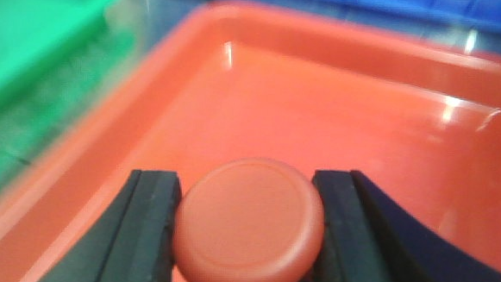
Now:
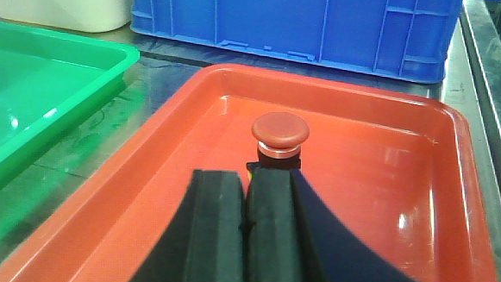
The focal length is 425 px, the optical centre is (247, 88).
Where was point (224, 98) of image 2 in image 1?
[229, 48]
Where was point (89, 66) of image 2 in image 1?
[63, 0]
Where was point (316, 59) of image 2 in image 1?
out of view
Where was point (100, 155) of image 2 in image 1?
[59, 131]
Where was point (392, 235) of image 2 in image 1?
hidden
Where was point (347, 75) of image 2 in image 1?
[394, 16]
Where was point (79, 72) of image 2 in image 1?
[51, 7]
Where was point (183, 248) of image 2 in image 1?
on the gripper
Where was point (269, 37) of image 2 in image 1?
out of view
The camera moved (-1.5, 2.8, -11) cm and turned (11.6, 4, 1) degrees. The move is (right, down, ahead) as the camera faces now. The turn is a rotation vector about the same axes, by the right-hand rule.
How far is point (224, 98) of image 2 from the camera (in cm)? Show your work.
Same point in image 1: (229, 48)
Lens distortion: small
Without the rotation = (229, 48) rotated by (-11.6, -4, -1) degrees = (199, 135)
Shift in y = 135 - 98 = 37 px
Pixels from centre = 135 - 88 = 47 px
Depth = (focal length * move down - pixels from centre * move ahead) / shift = (425 * 2.8 - 47 * (-11)) / 37 = (1190 - (-517)) / 37 = 1707 / 37 = 46.1 cm
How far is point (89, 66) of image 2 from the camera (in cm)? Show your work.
Same point in image 1: (63, 0)
Lens distortion: small
Without the rotation = (63, 0) rotated by (-11.6, -4, -1) degrees = (30, 89)
Shift in x = 30 - 89 = -59 px
Pixels from centre = 30 - 247 = -217 px
Depth = (focal length * move right - pixels from centre * move ahead) / shift = (425 * (-1.5) - (-217) * (-11)) / (-59) = (-637.5 - 2387) / (-59) = -3024.5 / (-59) = 51.3 cm
